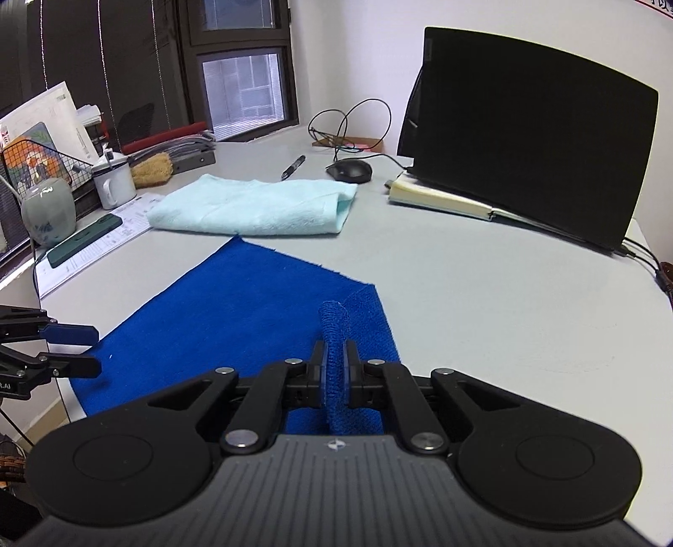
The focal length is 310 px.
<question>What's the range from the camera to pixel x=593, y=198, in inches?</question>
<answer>11 inches.</answer>
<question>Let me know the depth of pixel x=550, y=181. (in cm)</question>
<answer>31 centimeters.</answer>
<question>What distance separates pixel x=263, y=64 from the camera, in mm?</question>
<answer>1472 millimeters.</answer>
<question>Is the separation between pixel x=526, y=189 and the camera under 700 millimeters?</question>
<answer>Yes.</answer>
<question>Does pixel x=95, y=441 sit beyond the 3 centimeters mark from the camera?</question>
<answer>Yes.</answer>
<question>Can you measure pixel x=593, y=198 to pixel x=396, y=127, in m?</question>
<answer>1.63 meters.</answer>
